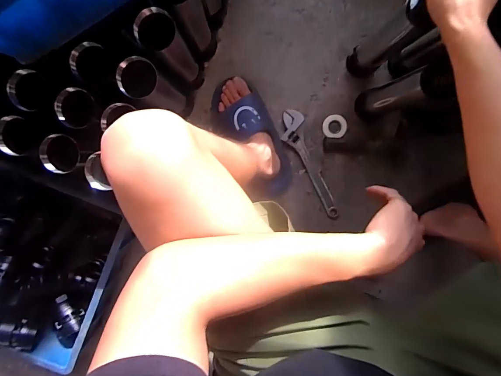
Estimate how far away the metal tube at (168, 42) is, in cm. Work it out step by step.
Opposite edges: (137, 14), (203, 80)
Real span across the line of sight ~ 18.1 cm
Apparent span = sqrt((203 - 137)**2 + (80 - 14)**2) = 93 px
Focal length ~ 310 px
Depth = focal length * real span / apparent span = 310 * 18.1 / 93 = 60.3 cm
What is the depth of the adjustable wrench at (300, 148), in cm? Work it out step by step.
Opposite edges: (290, 109), (330, 218)
Real span across the line of sight ~ 28.7 cm
Apparent span = sqrt((330 - 290)**2 + (218 - 109)**2) = 116 px
Depth = focal length * real span / apparent span = 310 * 28.7 / 116 = 76.7 cm
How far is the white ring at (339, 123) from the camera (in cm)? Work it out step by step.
Opposite edges: (321, 126), (347, 126)
Real span across the line of sight ~ 6.4 cm
Apparent span = 347 - 321 = 26 px
Depth = focal length * real span / apparent span = 310 * 6.4 / 26 = 76.3 cm
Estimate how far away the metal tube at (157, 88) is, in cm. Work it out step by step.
Opposite edges: (124, 58), (186, 116)
Real span across the line of sight ~ 16.7 cm
Apparent span = sqrt((186 - 124)**2 + (116 - 58)**2) = 85 px
Depth = focal length * real span / apparent span = 310 * 16.7 / 85 = 60.9 cm
